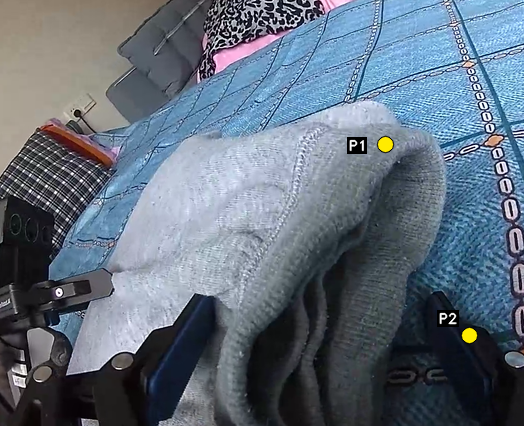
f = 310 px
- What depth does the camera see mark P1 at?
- Around 9.5 cm
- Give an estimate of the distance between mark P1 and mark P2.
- Around 6.6 cm
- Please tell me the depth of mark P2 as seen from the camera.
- Around 6.9 cm
